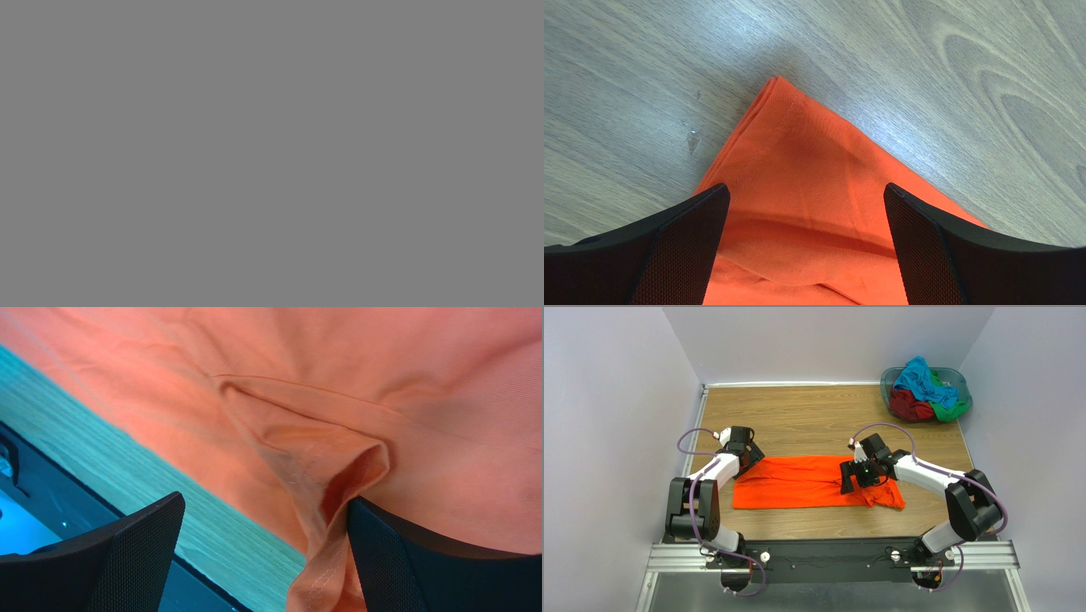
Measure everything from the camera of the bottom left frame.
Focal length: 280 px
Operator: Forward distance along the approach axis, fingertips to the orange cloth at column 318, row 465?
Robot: Approximately 0.5 in
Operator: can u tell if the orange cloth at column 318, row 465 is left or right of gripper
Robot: Right
